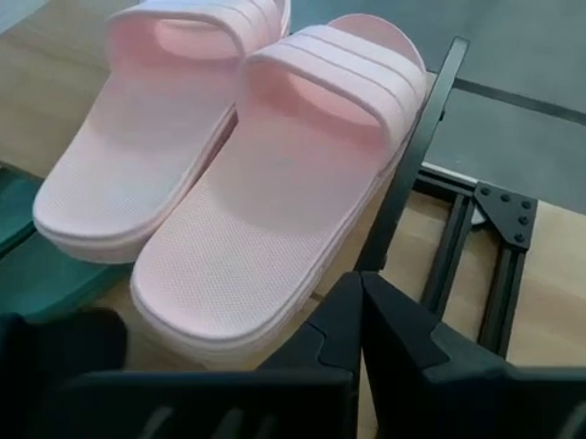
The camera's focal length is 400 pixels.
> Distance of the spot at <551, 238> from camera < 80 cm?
Yes.
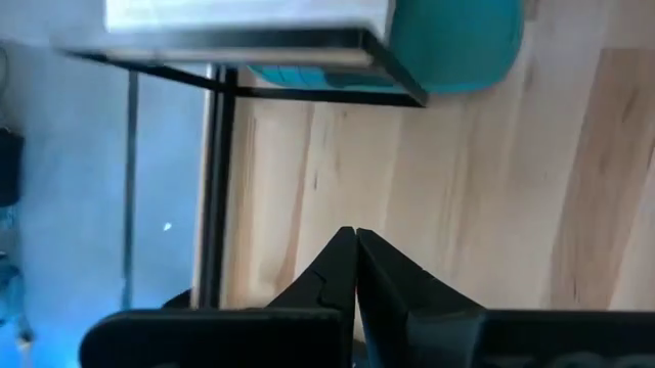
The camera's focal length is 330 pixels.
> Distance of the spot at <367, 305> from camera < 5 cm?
No.
